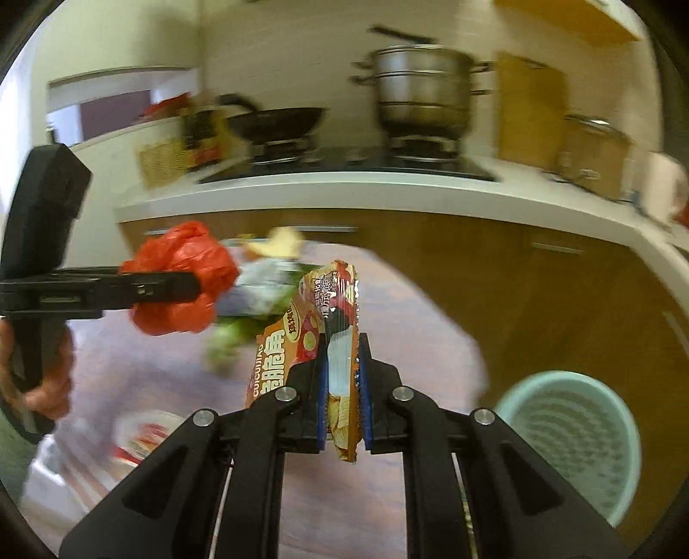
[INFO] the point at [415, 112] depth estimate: 52.6 cm
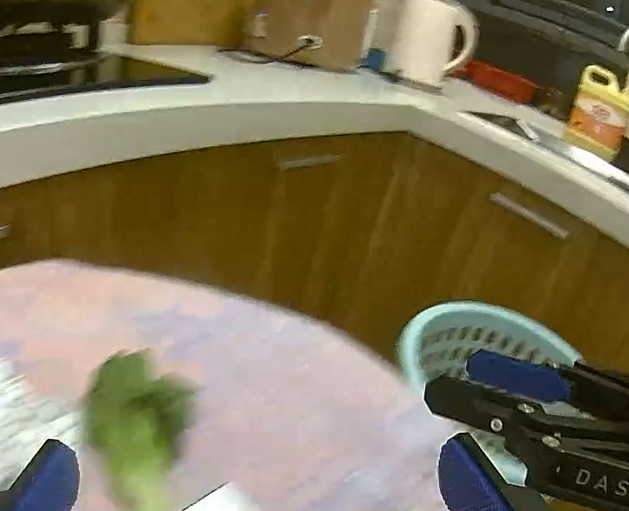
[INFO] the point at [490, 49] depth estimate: 124.9 cm
